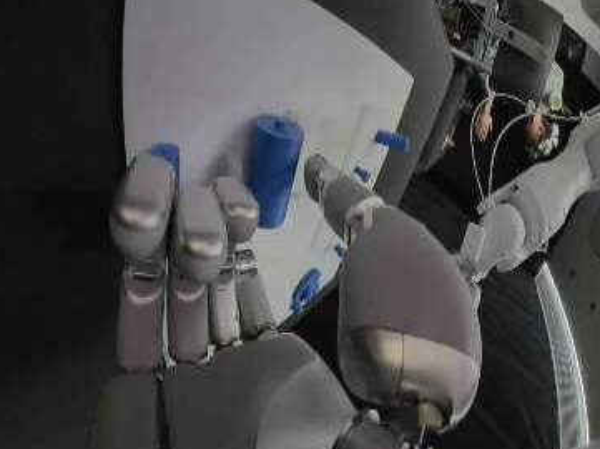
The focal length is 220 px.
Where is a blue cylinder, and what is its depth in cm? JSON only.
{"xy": [276, 142], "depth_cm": 13.3}
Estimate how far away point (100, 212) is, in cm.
10.2
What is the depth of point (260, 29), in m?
0.113
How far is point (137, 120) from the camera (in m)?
0.092
